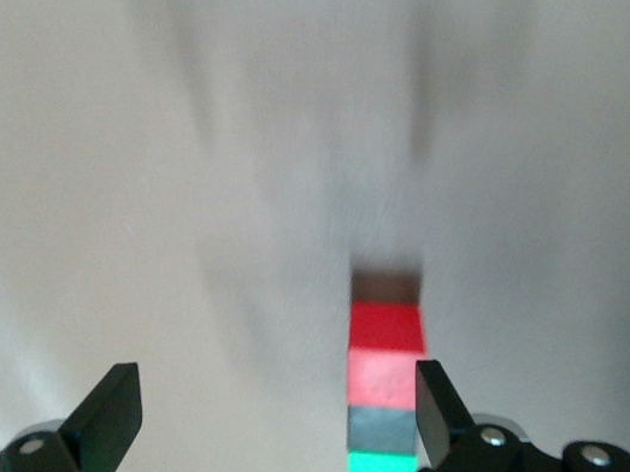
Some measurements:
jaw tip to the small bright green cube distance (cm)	9.0
